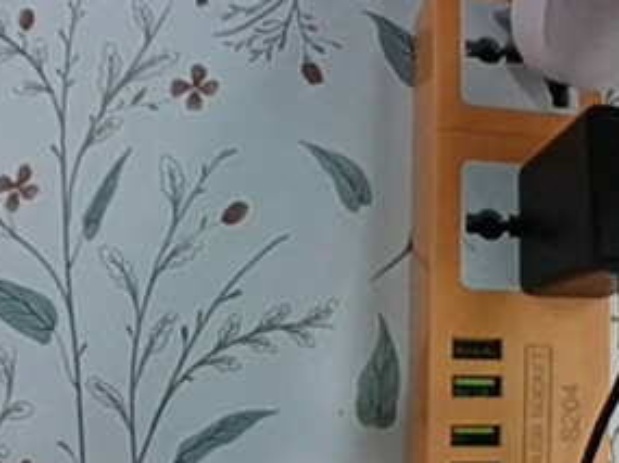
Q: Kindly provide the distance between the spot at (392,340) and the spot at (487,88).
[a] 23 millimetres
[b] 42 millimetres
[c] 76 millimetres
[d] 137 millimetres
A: c
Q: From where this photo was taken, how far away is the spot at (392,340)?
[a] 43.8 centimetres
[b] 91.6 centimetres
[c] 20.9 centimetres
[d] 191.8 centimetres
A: c
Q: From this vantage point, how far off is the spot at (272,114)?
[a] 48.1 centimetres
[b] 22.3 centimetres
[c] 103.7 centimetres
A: b
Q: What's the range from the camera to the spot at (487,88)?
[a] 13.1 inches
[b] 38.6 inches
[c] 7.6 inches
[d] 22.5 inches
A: c
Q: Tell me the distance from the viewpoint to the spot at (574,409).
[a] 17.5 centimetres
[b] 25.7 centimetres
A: a
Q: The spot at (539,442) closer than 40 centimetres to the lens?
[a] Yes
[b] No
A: a
